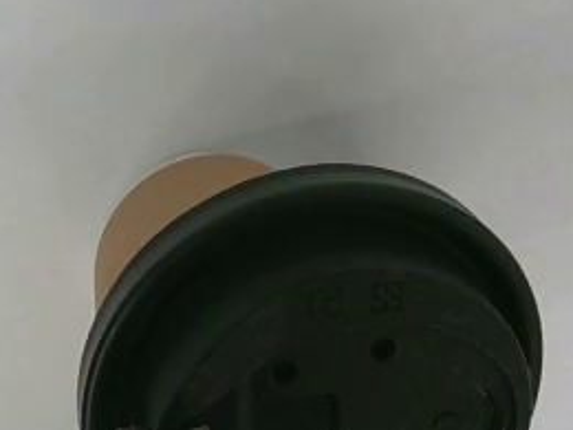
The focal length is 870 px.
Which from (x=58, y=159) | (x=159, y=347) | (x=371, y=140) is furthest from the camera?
(x=371, y=140)

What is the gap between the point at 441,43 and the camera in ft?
0.863

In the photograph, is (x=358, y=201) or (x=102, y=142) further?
(x=102, y=142)

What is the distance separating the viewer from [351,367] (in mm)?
141

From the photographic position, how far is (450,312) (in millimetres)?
143

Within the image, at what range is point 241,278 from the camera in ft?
0.446

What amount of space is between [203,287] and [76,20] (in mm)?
117

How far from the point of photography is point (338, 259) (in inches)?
5.35

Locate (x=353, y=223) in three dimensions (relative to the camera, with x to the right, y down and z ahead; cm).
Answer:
(1.1, 0.2, 14.5)

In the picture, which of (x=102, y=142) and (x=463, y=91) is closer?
(x=102, y=142)

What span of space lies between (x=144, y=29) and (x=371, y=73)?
0.218 feet

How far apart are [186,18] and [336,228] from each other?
0.114 metres

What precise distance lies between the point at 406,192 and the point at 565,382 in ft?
0.651

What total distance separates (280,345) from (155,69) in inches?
4.89

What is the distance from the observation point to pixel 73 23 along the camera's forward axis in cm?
22.8

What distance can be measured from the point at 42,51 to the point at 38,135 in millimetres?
22

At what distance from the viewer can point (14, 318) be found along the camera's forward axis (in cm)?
24.7

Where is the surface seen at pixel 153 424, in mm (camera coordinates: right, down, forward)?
(-21, 34, 135)

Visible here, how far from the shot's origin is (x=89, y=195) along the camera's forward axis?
244 millimetres

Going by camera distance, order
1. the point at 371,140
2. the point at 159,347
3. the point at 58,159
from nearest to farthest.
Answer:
the point at 159,347
the point at 58,159
the point at 371,140

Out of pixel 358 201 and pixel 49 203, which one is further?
pixel 49 203

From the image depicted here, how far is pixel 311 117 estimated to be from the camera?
0.257 m

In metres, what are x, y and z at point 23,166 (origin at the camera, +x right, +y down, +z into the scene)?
(-0.073, -0.014, 0.235)
